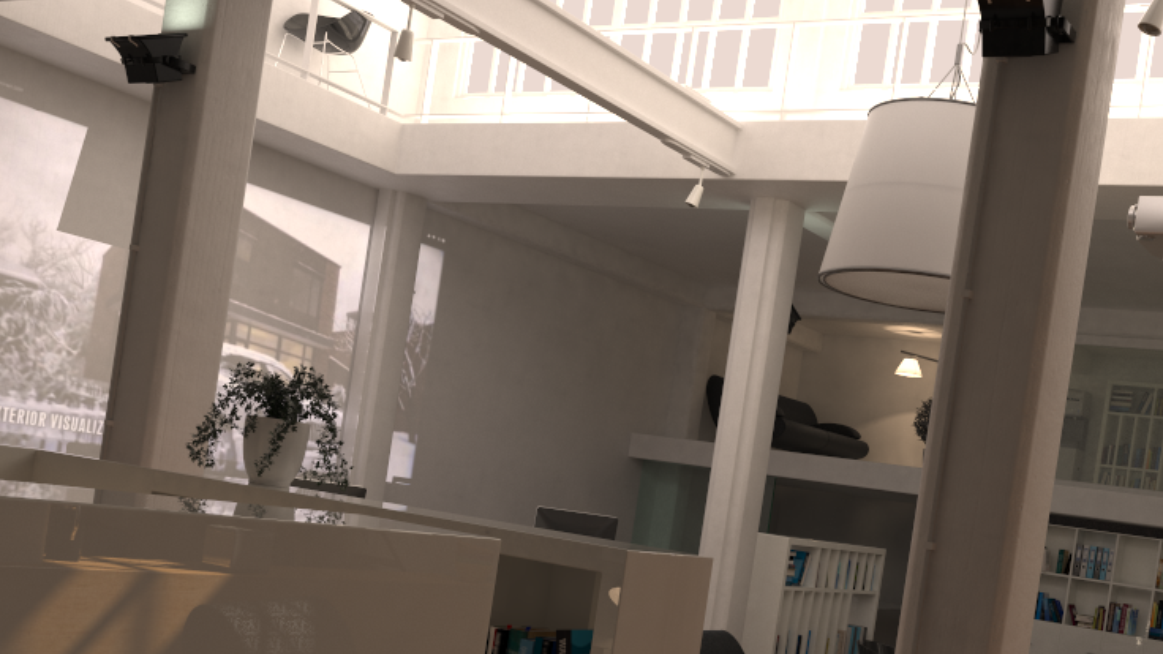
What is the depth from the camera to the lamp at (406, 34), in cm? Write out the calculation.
Edges: (412, 6), (408, 61)
Physical size across the view ≈ 35.5 cm
Size in pixels = √((412 − 408)² + (61 − 6)²) = 55 px
Focal length ≈ 1400 px
Distance = focal length × physical size / size in pixels = 1400 × 35.5 / 55 = 903.6 cm
